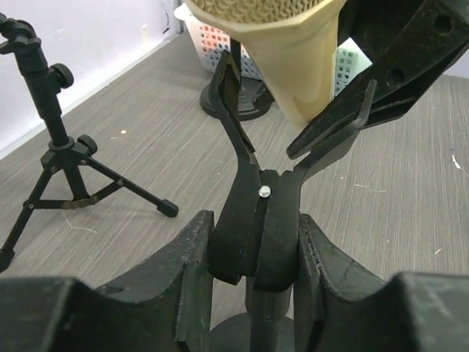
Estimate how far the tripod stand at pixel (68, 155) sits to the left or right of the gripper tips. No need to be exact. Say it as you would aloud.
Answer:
Left seventeen centimetres.
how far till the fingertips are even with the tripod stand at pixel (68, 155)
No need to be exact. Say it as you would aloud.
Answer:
Fifteen centimetres.
